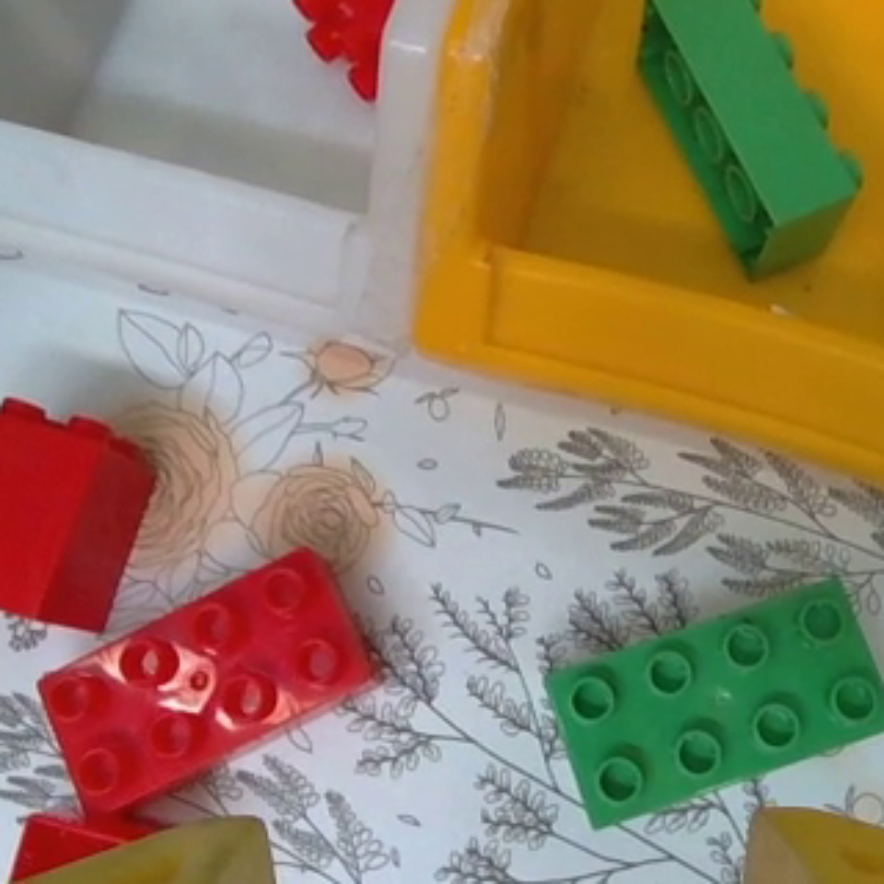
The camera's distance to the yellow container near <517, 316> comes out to 21 centimeters.
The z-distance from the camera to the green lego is 21 centimeters.
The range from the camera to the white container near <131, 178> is 22 centimeters.
